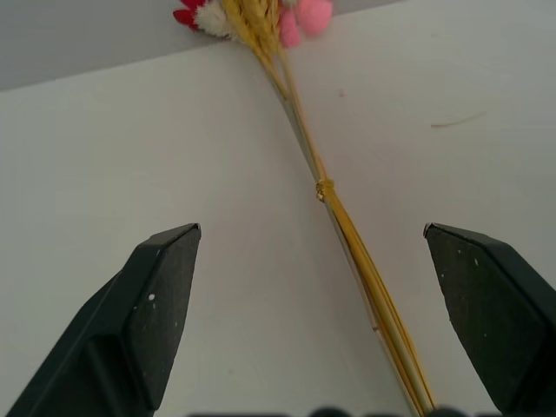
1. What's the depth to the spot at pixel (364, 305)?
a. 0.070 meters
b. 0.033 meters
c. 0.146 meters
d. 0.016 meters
c
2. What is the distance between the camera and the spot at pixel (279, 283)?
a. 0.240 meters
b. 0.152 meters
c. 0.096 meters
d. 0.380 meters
b
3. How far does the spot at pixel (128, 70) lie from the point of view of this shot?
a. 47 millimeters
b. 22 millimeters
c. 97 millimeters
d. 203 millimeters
d
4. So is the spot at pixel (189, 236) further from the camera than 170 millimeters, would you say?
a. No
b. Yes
a
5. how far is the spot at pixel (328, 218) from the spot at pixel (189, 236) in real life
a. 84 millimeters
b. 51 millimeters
a
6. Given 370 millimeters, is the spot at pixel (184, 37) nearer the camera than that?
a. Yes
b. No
a
